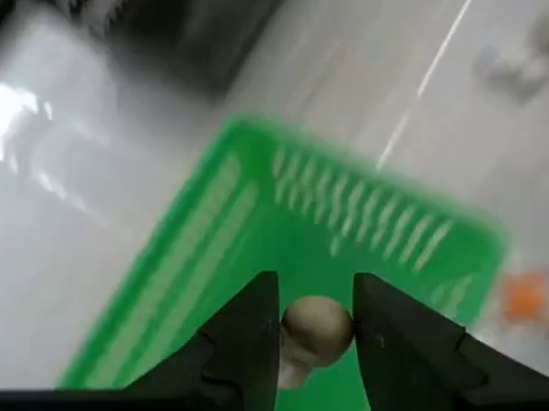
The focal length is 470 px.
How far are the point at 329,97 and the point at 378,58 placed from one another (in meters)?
0.034

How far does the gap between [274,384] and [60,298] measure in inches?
7.02

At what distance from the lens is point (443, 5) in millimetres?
254

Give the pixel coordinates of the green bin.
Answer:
[241,272]

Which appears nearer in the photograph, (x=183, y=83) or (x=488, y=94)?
(x=488, y=94)

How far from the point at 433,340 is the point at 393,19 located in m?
0.224

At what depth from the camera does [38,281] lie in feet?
0.772

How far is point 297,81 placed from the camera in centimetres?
25.1

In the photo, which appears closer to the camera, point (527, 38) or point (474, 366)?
point (474, 366)

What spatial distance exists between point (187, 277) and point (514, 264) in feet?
0.474

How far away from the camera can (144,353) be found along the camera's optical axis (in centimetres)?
19.6

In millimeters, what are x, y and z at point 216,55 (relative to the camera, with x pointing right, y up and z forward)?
(-28, 73, 229)

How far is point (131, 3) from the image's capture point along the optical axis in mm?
270

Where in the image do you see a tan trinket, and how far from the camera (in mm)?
[313,329], 96 mm

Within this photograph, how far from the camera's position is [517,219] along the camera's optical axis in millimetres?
212

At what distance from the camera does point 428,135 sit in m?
0.231

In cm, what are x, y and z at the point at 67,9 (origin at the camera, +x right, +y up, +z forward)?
(-10.1, 9.6, 22.9)

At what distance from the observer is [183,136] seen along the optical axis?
0.249 meters

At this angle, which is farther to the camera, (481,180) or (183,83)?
(183,83)
